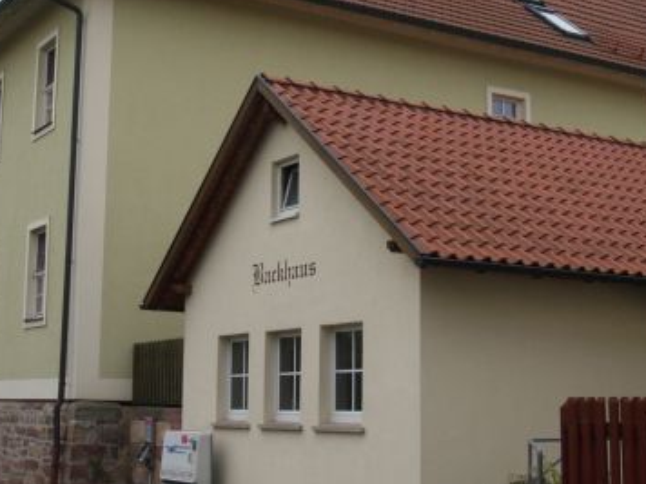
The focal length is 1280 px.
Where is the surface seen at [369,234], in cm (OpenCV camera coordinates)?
(46, -8, 1301)

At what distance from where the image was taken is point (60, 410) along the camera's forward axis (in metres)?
18.0

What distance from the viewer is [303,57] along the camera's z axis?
20732 millimetres

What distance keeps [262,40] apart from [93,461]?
23.3ft

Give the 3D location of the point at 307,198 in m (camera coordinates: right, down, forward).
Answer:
(-0.17, -0.48, 14.12)

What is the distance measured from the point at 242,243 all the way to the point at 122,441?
172 inches

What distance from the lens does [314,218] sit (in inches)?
549

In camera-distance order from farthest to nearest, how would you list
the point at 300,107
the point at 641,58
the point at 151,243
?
1. the point at 641,58
2. the point at 151,243
3. the point at 300,107

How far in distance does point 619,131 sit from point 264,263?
1165 centimetres

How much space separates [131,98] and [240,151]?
4243mm

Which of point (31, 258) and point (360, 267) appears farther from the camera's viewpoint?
point (31, 258)

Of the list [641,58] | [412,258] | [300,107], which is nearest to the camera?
[412,258]

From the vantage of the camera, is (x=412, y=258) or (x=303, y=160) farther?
(x=303, y=160)

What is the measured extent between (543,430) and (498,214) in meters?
2.22

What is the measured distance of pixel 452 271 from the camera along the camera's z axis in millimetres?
12503

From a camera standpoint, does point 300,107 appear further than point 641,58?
No

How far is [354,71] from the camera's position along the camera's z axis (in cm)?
2118

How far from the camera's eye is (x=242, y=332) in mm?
15114

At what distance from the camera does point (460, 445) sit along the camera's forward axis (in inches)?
485

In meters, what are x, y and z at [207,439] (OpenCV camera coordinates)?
(-1.38, 2.36, 15.32)

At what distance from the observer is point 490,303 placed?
1275 centimetres

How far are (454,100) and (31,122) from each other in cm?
719

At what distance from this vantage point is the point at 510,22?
23.0 meters
